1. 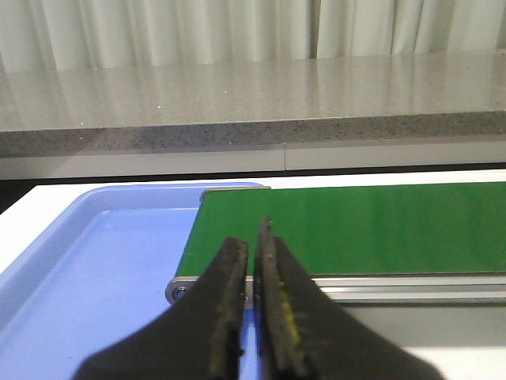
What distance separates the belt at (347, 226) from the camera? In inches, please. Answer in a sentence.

The camera is separated from the belt at (347, 226) by 14.1 inches.

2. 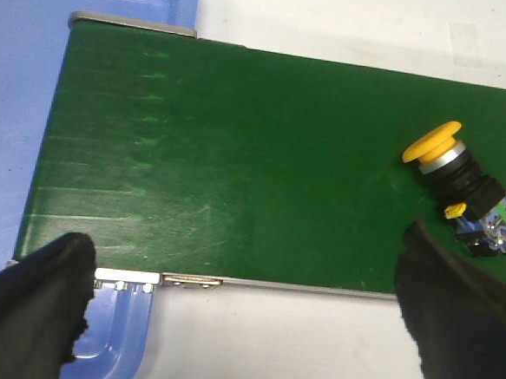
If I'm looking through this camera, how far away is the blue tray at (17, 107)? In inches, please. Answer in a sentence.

The distance between the lens and the blue tray at (17, 107) is 12.0 inches.

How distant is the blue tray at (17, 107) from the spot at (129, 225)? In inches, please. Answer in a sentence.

From the spot at (129, 225) to the blue tray at (17, 107) it is 5.7 inches.

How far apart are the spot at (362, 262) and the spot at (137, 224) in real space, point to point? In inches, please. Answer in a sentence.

Measured point to point, the spot at (362, 262) and the spot at (137, 224) are 5.2 inches apart.

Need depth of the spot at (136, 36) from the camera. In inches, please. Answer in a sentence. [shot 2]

The distance from the camera to the spot at (136, 36) is 10.4 inches.

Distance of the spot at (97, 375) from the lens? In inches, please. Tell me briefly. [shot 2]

The spot at (97, 375) sits 10.1 inches from the camera.

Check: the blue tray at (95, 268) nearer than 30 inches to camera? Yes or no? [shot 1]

Yes.

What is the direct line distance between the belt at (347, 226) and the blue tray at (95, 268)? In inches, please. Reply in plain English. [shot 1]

Straight-line distance, the belt at (347, 226) to the blue tray at (95, 268): 10.8 inches.

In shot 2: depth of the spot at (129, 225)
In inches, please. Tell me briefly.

The spot at (129, 225) is at a depth of 9.3 inches.

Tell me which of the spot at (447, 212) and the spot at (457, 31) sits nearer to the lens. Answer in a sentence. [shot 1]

Between the spot at (447, 212) and the spot at (457, 31), the one that comes first in depth is the spot at (447, 212).

